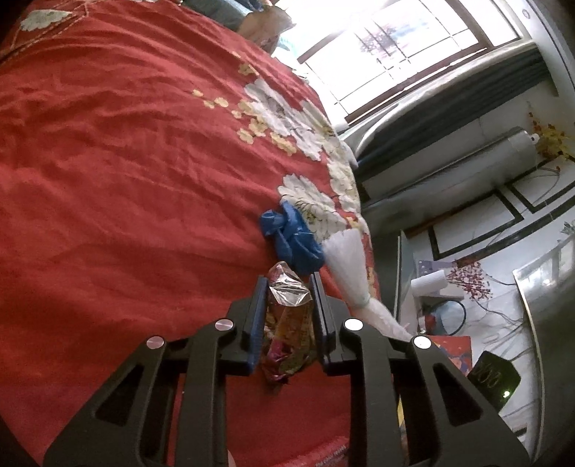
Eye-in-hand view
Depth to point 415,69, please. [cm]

147.2

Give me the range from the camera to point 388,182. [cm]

197.3

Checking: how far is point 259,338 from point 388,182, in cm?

219.1

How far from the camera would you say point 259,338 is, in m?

0.081

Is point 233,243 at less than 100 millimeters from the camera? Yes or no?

No

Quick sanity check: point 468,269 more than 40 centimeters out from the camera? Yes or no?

Yes

